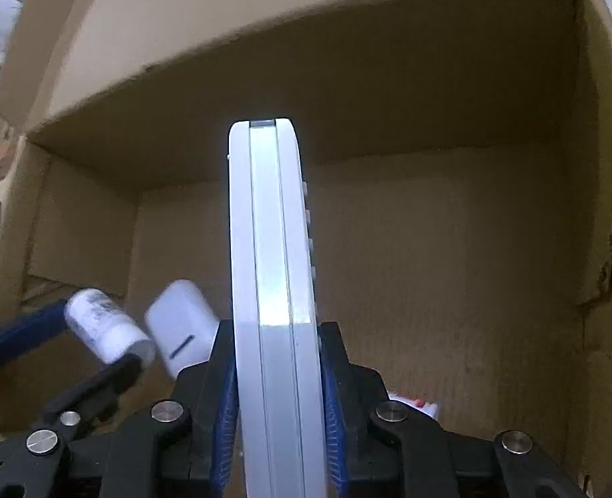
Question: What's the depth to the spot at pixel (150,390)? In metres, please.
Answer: 0.238

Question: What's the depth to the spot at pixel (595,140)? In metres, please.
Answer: 0.103

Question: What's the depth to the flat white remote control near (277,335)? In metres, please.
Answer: 0.098

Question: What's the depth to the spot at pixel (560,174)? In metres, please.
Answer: 0.157

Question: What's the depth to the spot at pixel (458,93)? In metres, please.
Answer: 0.140

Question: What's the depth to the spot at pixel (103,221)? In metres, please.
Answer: 0.250

